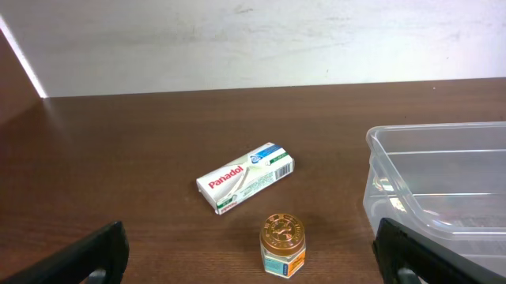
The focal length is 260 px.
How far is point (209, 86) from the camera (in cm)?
62.4
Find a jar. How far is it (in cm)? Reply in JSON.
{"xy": [282, 246], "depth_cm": 21.6}
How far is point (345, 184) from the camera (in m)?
0.340
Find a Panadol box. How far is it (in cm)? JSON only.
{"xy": [246, 177], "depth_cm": 32.2}
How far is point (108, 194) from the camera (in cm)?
34.8
